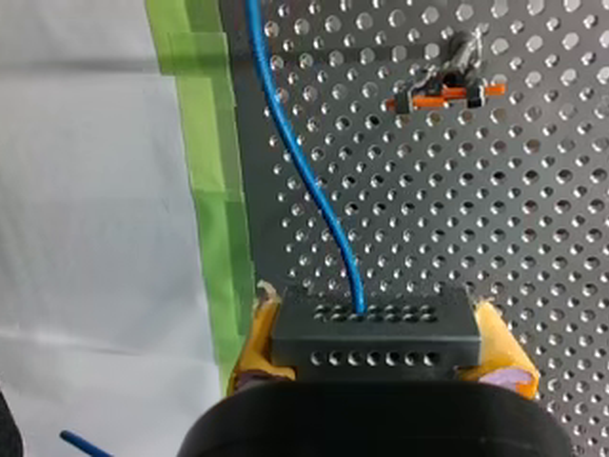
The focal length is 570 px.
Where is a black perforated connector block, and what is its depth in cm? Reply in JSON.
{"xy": [415, 337], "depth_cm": 10.7}
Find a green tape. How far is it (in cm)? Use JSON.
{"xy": [185, 19], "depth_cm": 37.0}
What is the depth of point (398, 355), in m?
0.108
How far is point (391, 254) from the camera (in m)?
0.410
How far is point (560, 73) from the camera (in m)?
0.338
